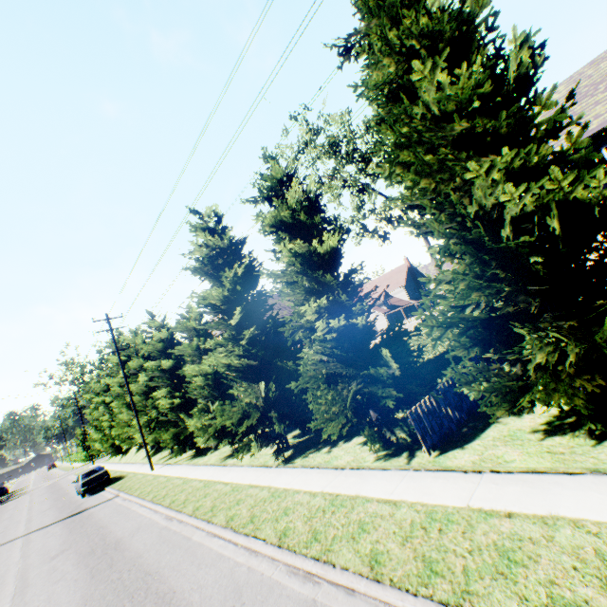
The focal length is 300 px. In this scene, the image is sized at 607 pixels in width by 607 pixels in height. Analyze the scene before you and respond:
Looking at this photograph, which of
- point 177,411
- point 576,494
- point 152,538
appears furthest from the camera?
point 177,411

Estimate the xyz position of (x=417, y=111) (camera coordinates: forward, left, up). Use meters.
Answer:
(6.03, -2.27, 3.82)

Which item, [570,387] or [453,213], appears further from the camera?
[453,213]

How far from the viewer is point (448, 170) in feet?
20.2

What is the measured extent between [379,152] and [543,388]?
19.5 ft

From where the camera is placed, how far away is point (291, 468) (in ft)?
35.9

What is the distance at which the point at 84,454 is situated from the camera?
57.5 metres

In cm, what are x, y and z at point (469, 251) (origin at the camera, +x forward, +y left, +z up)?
(619, -338, 105)

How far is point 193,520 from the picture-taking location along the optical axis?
32.2ft

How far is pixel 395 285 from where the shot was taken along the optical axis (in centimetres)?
5816

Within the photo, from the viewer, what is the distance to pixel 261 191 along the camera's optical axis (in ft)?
35.6

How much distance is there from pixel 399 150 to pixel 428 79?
130cm

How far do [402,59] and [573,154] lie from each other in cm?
1095

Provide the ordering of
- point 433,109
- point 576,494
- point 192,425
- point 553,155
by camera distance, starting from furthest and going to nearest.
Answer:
point 192,425 → point 433,109 → point 553,155 → point 576,494

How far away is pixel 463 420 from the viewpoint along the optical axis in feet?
28.8

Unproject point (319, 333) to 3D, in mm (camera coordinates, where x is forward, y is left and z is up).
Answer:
(9516, -491, -937)

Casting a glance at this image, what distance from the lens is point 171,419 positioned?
21922 millimetres

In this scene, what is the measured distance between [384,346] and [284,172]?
698 cm

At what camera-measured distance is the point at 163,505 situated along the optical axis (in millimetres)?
12469

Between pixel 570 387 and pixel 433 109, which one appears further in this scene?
pixel 433 109

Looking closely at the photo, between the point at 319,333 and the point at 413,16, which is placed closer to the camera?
the point at 413,16

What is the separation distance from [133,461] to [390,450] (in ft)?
103

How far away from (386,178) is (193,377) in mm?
14873
